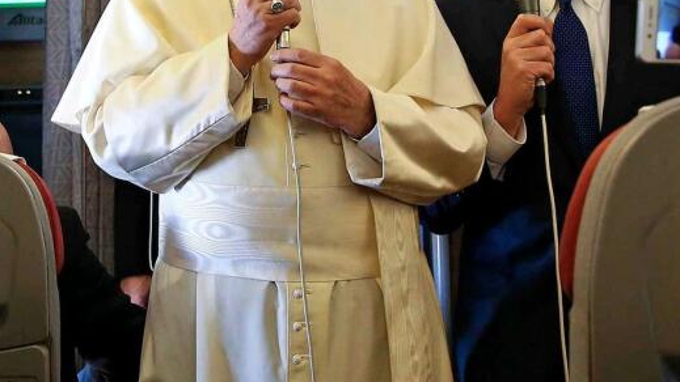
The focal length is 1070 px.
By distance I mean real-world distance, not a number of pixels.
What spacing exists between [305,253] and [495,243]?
1.62ft

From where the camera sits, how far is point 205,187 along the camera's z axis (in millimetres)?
2371

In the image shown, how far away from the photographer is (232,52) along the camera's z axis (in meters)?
2.27

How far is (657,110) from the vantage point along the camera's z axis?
131cm

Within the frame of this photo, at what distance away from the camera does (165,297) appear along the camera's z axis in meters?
2.42

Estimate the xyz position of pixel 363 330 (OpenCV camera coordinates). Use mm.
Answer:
(48, 304, 2370)

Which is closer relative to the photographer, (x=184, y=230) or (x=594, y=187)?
(x=594, y=187)

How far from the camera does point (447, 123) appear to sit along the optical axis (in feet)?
7.86

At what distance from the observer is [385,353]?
240 centimetres

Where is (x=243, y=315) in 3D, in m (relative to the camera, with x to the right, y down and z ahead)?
(-0.21, 0.27, 2.33)

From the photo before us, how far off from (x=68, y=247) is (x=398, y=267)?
0.87 m

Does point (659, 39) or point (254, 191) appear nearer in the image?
point (659, 39)

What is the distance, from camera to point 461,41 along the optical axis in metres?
2.78

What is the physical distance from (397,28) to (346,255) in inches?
23.3

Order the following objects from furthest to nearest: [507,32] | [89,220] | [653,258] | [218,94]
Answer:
[89,220] → [507,32] → [218,94] → [653,258]

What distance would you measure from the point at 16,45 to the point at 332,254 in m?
4.90

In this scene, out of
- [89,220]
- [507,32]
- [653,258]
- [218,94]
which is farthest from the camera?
[89,220]

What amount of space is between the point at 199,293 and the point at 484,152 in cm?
71

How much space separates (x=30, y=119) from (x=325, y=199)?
4.38 metres

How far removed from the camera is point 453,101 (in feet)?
8.28

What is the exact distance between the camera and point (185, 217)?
7.90 feet

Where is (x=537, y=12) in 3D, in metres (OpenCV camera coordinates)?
(0.44, -0.40, 2.44)

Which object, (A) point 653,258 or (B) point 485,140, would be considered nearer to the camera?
(A) point 653,258
